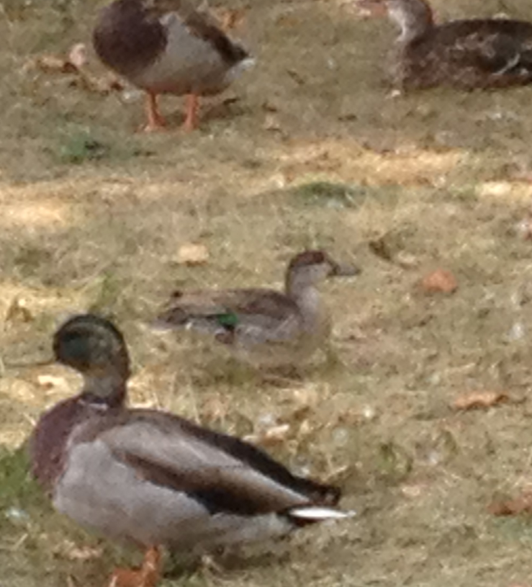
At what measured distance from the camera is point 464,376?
20.1 ft

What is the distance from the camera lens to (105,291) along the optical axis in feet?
22.2

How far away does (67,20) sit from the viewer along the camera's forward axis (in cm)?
1060

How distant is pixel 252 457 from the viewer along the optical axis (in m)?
4.75

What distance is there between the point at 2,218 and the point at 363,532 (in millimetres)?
2916

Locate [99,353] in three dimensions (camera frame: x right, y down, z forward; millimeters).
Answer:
(-415, 151, 5039)

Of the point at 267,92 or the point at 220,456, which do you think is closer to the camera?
the point at 220,456

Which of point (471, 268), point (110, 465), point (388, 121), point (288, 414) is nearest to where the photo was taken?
point (110, 465)

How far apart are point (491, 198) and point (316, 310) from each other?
5.70ft

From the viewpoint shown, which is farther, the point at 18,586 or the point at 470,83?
the point at 470,83

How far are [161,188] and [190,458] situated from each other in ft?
11.0

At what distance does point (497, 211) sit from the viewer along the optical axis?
24.9ft

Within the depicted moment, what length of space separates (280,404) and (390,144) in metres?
2.78

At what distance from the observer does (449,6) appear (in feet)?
35.0

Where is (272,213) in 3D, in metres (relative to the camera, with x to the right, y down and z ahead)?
(0.02, -0.30, 7.59)

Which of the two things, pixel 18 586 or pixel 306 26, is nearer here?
pixel 18 586

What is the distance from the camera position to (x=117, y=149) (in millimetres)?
8501

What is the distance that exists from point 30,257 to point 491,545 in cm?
270

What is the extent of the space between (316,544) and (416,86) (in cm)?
462

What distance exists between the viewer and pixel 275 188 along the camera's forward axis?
7935mm

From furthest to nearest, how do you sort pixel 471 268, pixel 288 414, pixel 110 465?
pixel 471 268 → pixel 288 414 → pixel 110 465

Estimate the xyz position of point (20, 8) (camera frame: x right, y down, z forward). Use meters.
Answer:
(-1.31, -1.51, 10.79)

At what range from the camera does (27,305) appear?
22.1 ft
